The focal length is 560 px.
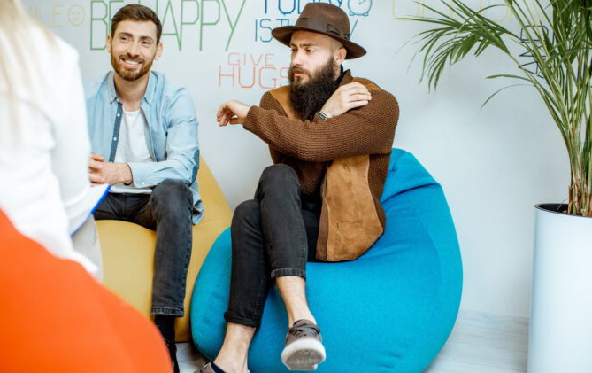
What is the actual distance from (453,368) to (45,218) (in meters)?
1.71

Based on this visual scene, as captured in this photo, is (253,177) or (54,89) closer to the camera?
(54,89)

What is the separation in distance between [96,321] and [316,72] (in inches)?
66.7

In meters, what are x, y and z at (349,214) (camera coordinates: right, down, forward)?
(0.19, 0.10, 1.97)

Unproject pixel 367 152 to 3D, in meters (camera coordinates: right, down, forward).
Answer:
(0.26, -0.12, 2.01)

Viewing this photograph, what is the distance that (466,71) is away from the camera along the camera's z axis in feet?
8.14

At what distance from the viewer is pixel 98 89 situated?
2290mm

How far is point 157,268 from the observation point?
6.22ft

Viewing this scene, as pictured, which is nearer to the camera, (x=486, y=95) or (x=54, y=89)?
(x=54, y=89)

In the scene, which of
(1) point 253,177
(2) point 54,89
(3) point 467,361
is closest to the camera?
(2) point 54,89

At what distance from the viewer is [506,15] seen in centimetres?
240

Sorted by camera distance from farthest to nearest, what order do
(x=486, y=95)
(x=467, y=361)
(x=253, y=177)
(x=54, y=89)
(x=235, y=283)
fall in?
(x=253, y=177) > (x=486, y=95) > (x=467, y=361) > (x=235, y=283) > (x=54, y=89)

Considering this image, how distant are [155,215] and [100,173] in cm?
24

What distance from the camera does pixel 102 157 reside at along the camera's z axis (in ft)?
6.73

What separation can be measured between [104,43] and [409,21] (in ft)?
5.53

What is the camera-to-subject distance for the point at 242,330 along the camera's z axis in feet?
5.68

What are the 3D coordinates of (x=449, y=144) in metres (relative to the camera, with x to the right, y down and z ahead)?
(0.71, -0.19, 2.57)

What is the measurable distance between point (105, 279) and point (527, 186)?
1.80 m

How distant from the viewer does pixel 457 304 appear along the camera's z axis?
6.60ft

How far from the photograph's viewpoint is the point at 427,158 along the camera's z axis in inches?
103

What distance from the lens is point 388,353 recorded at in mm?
1721

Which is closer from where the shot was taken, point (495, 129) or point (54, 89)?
point (54, 89)

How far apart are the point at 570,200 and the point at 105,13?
99.6 inches
